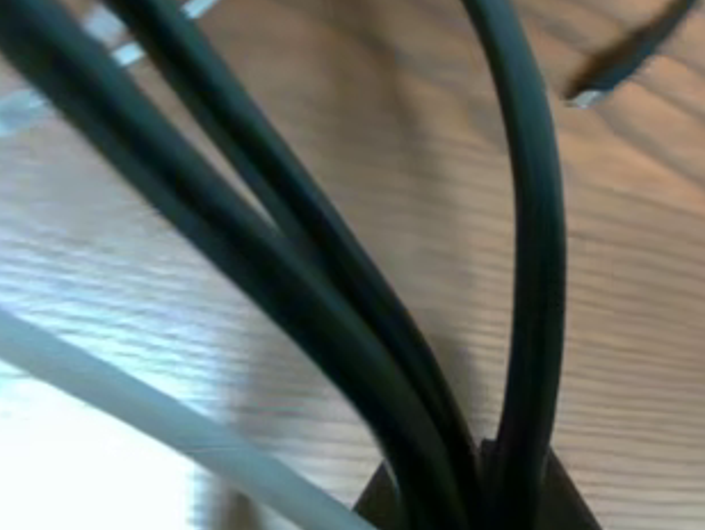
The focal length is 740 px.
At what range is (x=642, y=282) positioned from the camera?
0.738ft

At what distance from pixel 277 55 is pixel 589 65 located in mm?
89

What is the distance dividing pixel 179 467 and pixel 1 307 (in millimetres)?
58

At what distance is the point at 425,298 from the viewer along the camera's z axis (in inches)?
8.15

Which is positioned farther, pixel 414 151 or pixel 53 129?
pixel 414 151

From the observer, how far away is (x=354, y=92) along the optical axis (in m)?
0.19

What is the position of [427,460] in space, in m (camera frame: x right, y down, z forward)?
(0.008, 0.020, 0.079)

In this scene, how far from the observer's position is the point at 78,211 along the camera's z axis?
0.589 ft

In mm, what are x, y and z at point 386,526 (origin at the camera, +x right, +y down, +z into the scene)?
(4, 25, 73)

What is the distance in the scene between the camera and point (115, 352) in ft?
0.62

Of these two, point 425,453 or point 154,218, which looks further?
point 154,218

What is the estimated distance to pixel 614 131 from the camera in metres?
0.21

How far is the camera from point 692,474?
24.9 cm

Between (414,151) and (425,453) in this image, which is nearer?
(425,453)

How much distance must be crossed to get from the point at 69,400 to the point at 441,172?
0.11 metres

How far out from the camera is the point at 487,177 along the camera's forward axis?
0.667 feet

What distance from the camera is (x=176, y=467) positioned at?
0.20 m

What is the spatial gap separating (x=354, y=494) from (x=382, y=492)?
0.465 ft

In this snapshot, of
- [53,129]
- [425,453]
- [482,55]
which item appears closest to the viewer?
[425,453]

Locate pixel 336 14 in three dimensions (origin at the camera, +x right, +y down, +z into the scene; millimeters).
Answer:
(-4, -62, 183)

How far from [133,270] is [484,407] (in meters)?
0.10

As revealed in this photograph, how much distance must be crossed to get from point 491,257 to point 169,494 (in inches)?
4.10

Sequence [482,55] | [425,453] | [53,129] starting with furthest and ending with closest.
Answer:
[482,55]
[53,129]
[425,453]
